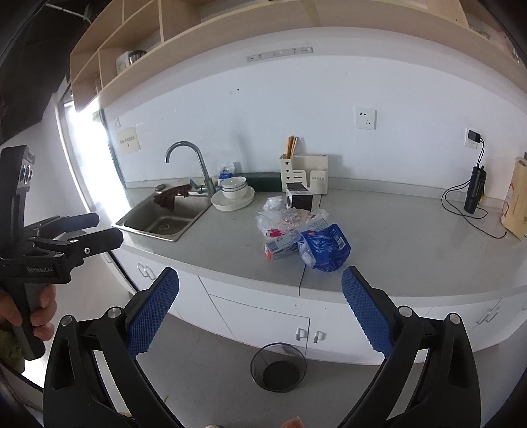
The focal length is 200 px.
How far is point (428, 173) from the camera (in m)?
0.688
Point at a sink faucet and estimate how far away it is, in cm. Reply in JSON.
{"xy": [211, 189], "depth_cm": 98.7}
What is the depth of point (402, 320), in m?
0.061
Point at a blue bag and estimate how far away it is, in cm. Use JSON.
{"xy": [324, 250], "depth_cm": 48.3}
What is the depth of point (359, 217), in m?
0.693
